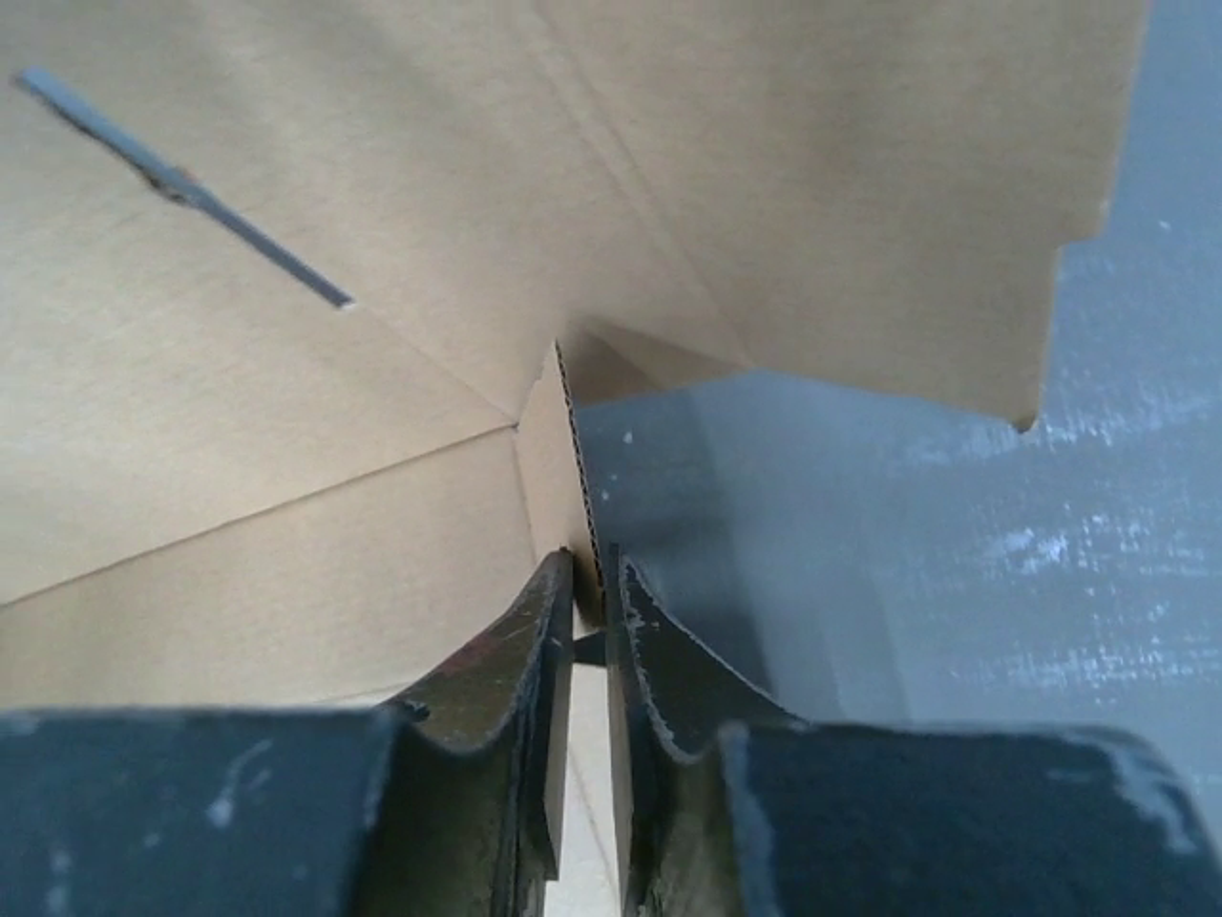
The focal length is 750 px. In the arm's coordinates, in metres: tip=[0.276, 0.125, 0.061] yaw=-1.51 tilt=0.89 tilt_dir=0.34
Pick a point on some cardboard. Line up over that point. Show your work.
Cardboard: at (273, 497)
Spot straight below the gripper: (657, 536)
Gap right in the image ≈ -0.113 m
Gap up in the image ≈ 0.008 m
Image right, in the arm's axes = (cos(yaw), sin(yaw)) = (cos(-1.51), sin(-1.51)) = (0.061, -0.998)
Image up, in the arm's axes = (-sin(yaw), cos(yaw)) = (0.998, 0.061)
Move = gap right · image right + gap up · image up = -0.113 · (0.061, -0.998) + 0.008 · (0.998, 0.061) = (0.001, 0.113) m
Goal = tip + move = (0.276, 0.125) + (0.001, 0.113) = (0.277, 0.238) m
Length of the move = √(0.001² + 0.113²) = 0.113 m
Lined up to begin with (within 0.02 m)? 0.113 ≥ 0.02, so no
